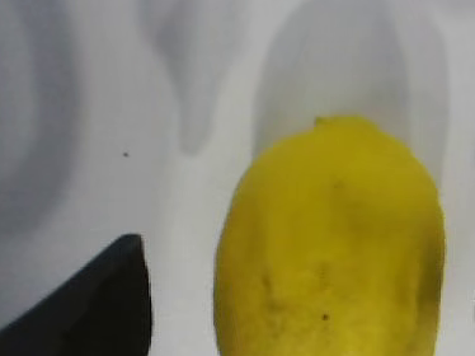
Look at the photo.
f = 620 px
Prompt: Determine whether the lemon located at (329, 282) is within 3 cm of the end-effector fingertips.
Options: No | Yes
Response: Yes

